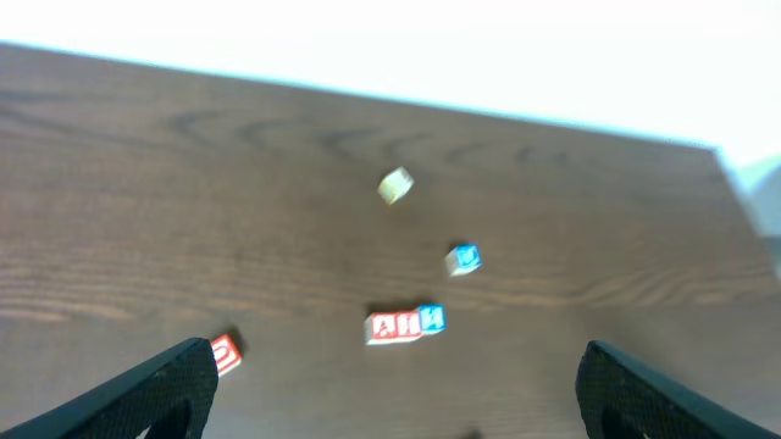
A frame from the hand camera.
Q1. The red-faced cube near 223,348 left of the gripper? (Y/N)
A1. Y.

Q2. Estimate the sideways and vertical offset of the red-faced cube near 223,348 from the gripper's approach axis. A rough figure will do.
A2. 0.17 meters left, then 0.22 meters down.

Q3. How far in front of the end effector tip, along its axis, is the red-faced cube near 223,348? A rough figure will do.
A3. 0.23 meters.

